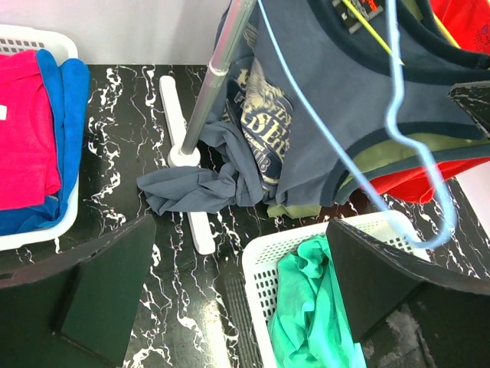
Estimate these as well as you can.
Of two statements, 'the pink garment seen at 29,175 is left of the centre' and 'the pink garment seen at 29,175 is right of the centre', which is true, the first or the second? The first.
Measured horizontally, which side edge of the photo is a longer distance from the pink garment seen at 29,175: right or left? Right.
